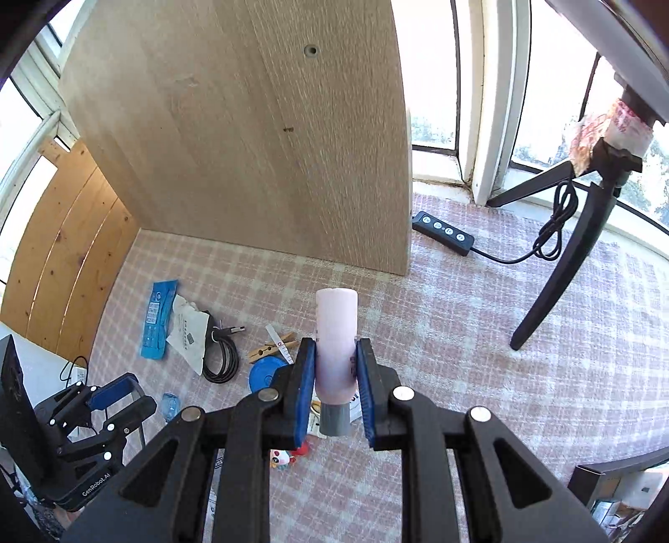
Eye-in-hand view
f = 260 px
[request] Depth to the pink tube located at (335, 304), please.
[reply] 10.9 cm.
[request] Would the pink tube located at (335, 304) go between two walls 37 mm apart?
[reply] Yep.
